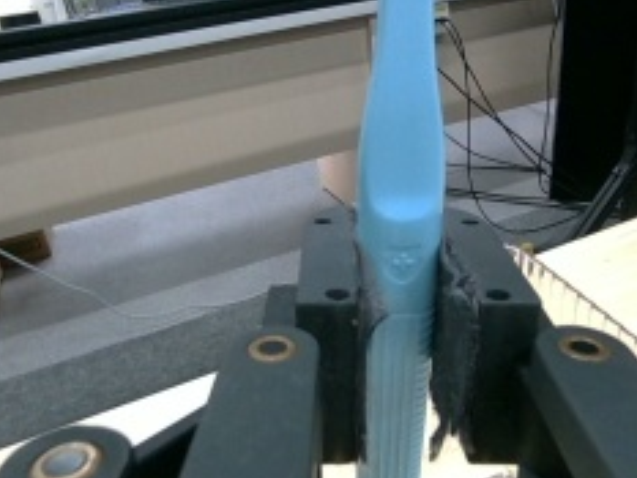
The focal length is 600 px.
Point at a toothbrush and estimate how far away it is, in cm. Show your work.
Pixel: (400, 159)
Endpoints: (356, 213), (444, 213)
Size in pixels = 444 - 356 = 88 px
Physical size ≈ 1.3 cm
Distance = focal length * physical size / size in pixels = 600 * 1.3 / 88 = 8.9 cm
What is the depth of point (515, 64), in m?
1.752
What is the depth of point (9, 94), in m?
1.284
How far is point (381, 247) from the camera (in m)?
0.088
